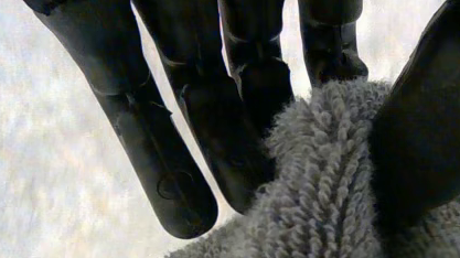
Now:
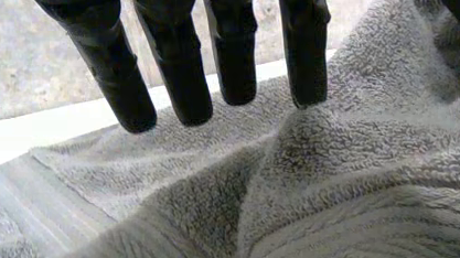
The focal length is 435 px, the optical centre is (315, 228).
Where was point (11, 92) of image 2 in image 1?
out of view
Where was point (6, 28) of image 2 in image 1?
[100, 248]
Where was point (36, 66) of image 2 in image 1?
out of view
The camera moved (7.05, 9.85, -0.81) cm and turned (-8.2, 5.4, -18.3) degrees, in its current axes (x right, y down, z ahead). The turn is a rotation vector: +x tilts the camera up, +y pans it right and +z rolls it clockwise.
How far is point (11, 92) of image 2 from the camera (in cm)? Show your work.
Same point in image 1: out of view, so can't triangulate
Estimated depth ≈ 54.7 cm
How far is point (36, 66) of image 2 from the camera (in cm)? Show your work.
Same point in image 1: out of view, so can't triangulate
Estimated depth ≈ 55.1 cm
